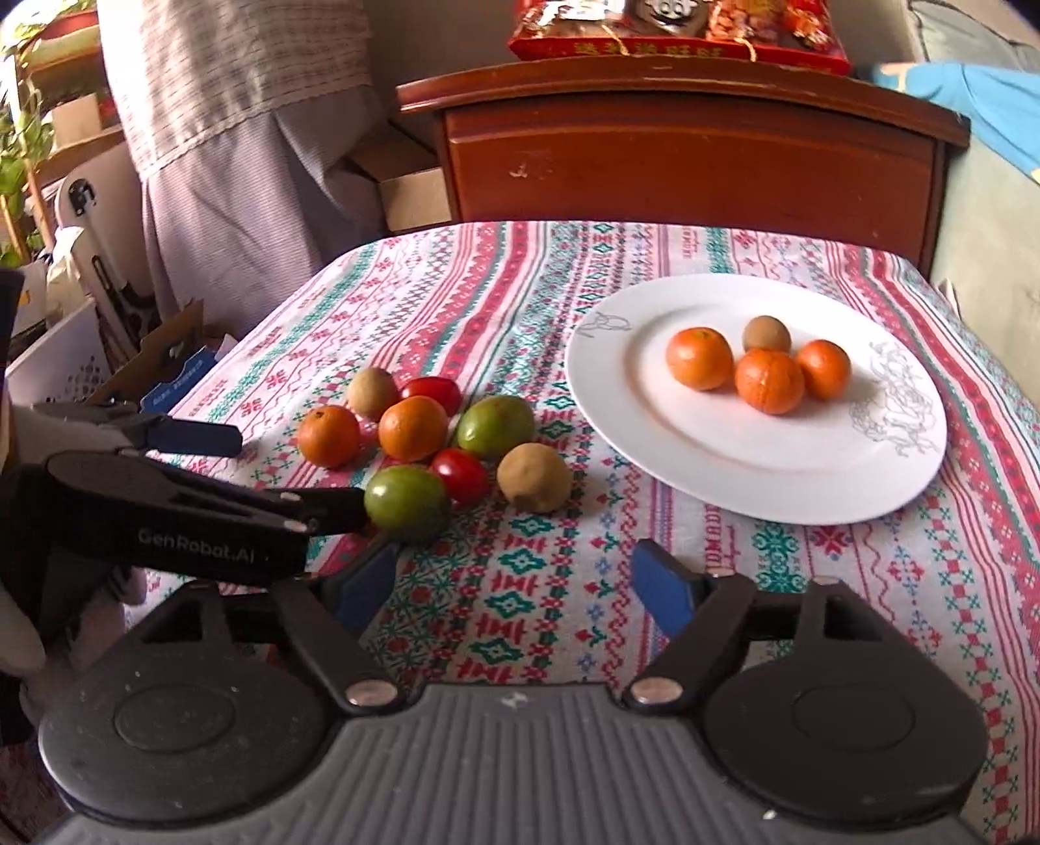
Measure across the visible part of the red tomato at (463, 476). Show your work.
Actual size ≈ 2.5 cm
Endpoints: (443, 449), (480, 499)
Size in the image = √((480 − 443)² + (499 − 449)²) = 62 px
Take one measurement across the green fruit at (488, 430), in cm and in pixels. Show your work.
Actual size ≈ 3.4 cm
Endpoints: (460, 447), (529, 406)
Size in the image = √((529 − 460)² + (447 − 406)²) = 80 px
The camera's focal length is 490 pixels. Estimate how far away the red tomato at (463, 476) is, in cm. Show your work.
Distance from the camera = focal length × actual size ÷ size in the image = 490 × 2.5 ÷ 62 = 19.8 cm
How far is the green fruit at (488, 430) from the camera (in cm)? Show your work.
Distance from the camera = focal length × actual size ÷ size in the image = 490 × 3.4 ÷ 80 = 20.8 cm
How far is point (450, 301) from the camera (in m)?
0.345
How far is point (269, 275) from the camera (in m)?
0.541
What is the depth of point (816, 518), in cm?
14.6
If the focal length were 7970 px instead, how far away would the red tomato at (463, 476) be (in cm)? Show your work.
Distance from the camera = focal length × actual size ÷ size in the image = 7970 × 2.5 ÷ 62 = 321.4 cm
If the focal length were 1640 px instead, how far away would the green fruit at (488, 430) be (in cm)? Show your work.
Distance from the camera = focal length × actual size ÷ size in the image = 1640 × 3.4 ÷ 80 = 69.7 cm
